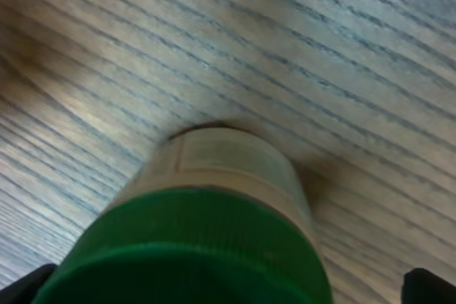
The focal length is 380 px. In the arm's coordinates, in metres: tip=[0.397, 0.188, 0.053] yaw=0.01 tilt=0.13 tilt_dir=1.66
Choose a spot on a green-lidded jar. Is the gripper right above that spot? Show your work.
Green-lidded jar: at (190, 277)
Going straight down, the gripper lands at: (246, 192)
Gap right in the picture ≈ -0.009 m
Gap up in the picture ≈ 0.022 m, after correcting for the viewing angle (in raw pixels, the point is below the landing spot)
Picture right, in the arm's axes = (cos(yaw), sin(yaw)) = (cos(0.01), sin(0.01)) = (1.000, 0.010)
Picture up, in the arm's axes = (-sin(yaw), cos(yaw)) = (-0.010, 1.000)
Move = gap right · picture right + gap up · picture up = -0.009 · (1.000, 0.010) + 0.022 · (-0.010, 1.000) = (-0.009, 0.022) m
Target = tip + move = (0.397, 0.188) + (-0.009, 0.022) = (0.388, 0.210) m
Length of the move = √((-0.009)² + 0.022²) = 0.024 m
Lined up (within 0.02 m)? 0.024 ≥ 0.02, so no
